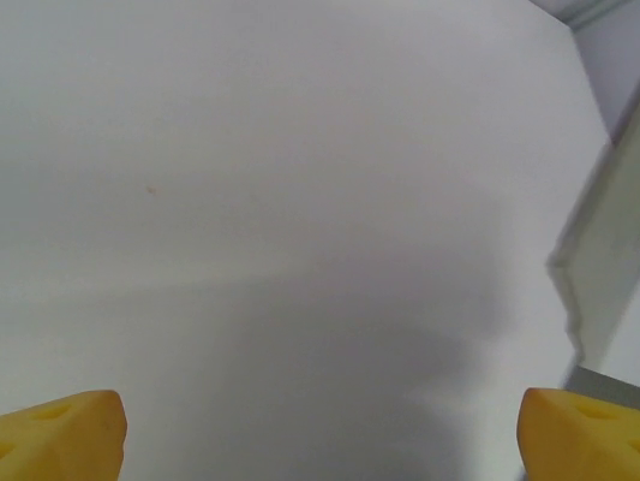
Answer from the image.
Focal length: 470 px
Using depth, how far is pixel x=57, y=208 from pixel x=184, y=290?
6.2 cm

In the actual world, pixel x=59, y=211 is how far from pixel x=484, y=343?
29.5 cm

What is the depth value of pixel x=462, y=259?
36.5 cm

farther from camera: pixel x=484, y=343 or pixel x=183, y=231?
pixel x=484, y=343

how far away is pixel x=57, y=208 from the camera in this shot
18.3 cm

